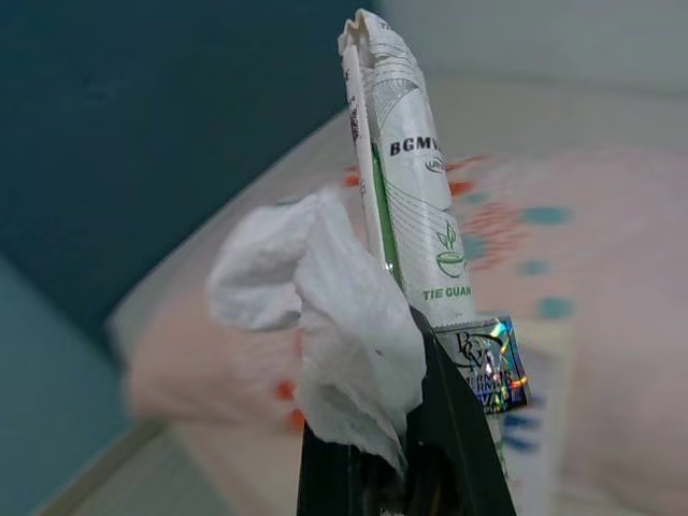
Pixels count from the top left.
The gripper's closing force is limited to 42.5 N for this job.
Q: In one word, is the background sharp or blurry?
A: Blurry
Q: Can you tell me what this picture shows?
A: A dark gripper holds a crumpled white tissue and some packaging, including a white-and-green wrapper, above a blurry pink patterned fabric.
Q: Tell me how far into the scene the surface at (x=403, y=341) sits, measured from the camera. Use a full sentence.
A: The surface at (x=403, y=341) lies at roughly 6.9 cm from the camera.
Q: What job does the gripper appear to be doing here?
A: It seems to be picking up bits of litter, such as used wrappers and a tissue.
Q: The tall white-and-green tea sachet wrapper near (x=415, y=214) from the surface at (x=364, y=302), distance? Use a full sentence.
A: The distance separating the tall white-and-green tea sachet wrapper near (x=415, y=214) and the surface at (x=364, y=302) is roughly 6.0 cm.
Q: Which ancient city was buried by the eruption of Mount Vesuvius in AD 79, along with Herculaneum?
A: Pompeii
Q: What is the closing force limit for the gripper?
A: The closing force is limited to 42.5 N.
Q: Ranking the surface at (x=404, y=375) and the surface at (x=456, y=292) by distance from the camera, which comes out farther? Use a full sentence.
A: Between the surface at (x=404, y=375) and the surface at (x=456, y=292), the object deeper in the scene is the surface at (x=456, y=292).
Q: Which one's further back, the surface at (x=598, y=441) or the tall white-and-green tea sachet wrapper near (x=415, y=214)? Use a full sentence.
A: Between the surface at (x=598, y=441) and the tall white-and-green tea sachet wrapper near (x=415, y=214), the object deeper in the scene is the surface at (x=598, y=441).
